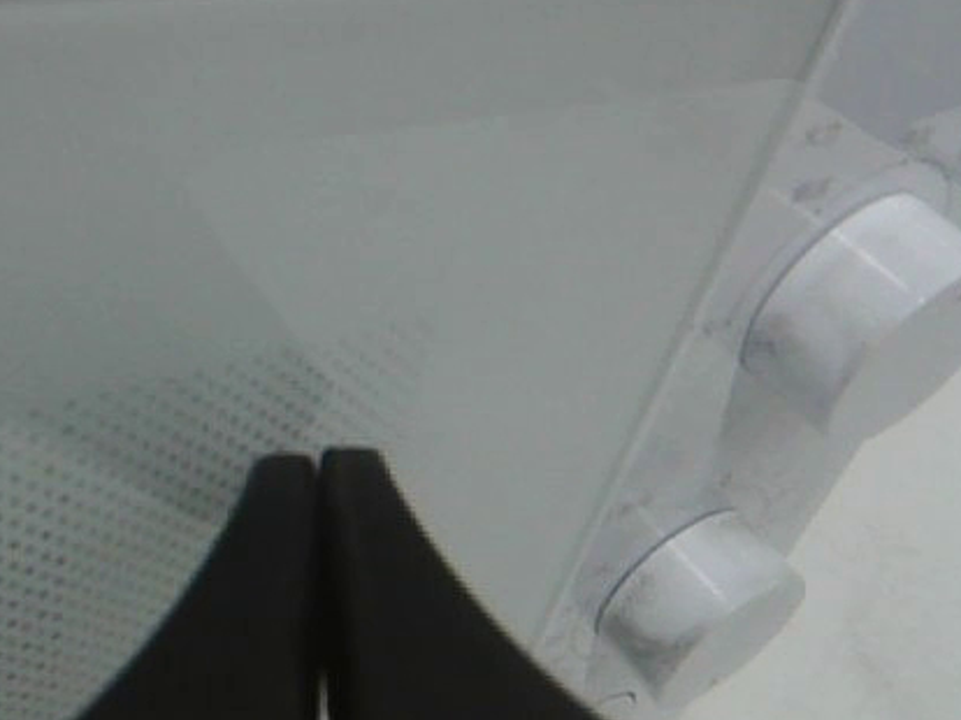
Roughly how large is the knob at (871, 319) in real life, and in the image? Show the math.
Real span ≈ 3.4 cm
Edges: (798, 408), (951, 224)
Apparent span = √((951 − 798)² + (408 − 224)²) = 239 px
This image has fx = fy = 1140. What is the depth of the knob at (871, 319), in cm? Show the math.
Depth = focal length × real span ÷ apparent span = 1140 × 3.4 ÷ 239 = 16.2 cm
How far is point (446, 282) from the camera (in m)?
0.121
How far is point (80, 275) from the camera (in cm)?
9.6
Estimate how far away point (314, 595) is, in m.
0.095
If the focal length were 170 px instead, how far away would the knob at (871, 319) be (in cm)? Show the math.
Depth = focal length × real span ÷ apparent span = 170 × 3.4 ÷ 239 = 2.4 cm
